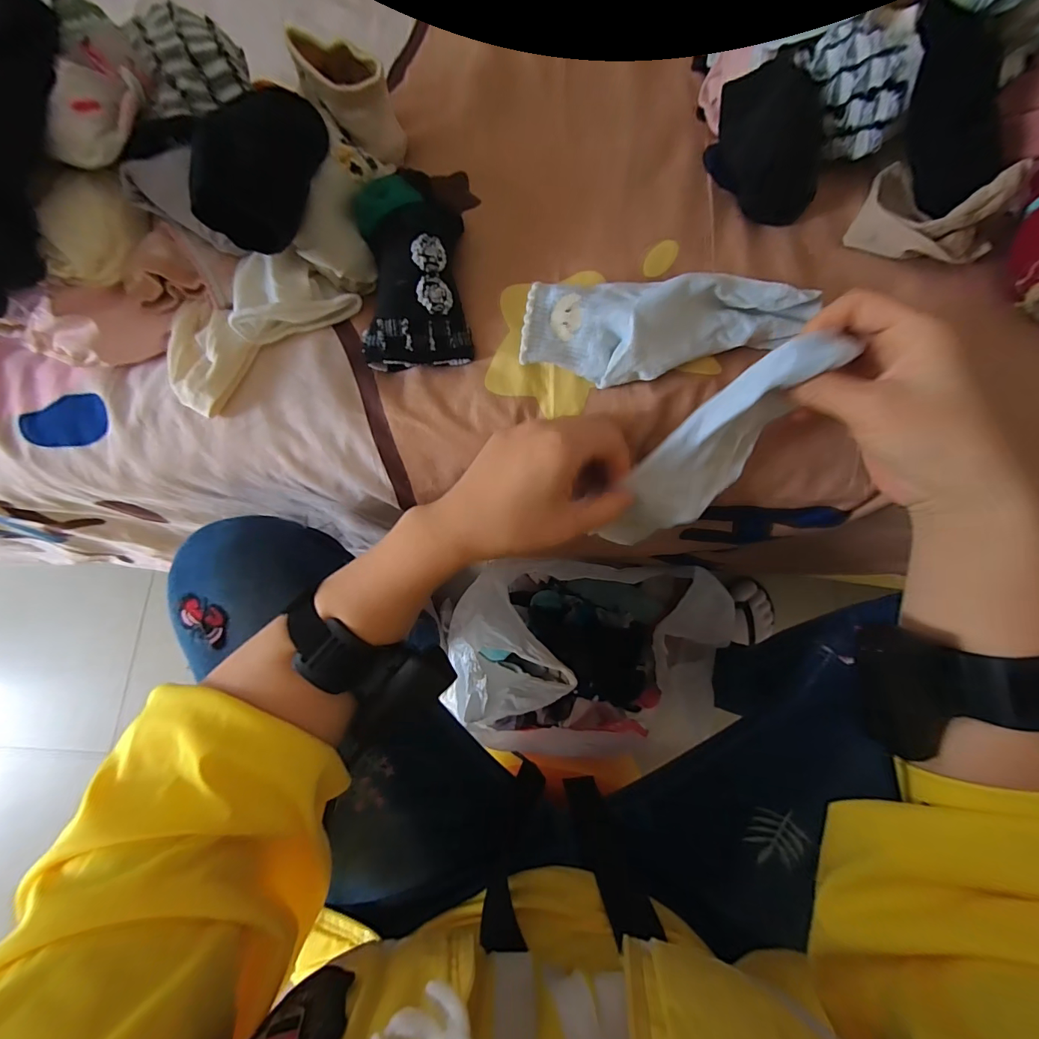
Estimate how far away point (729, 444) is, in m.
0.276
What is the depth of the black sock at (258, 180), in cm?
26.7
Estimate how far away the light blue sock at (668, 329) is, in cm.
29.2
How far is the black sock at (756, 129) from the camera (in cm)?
32.1
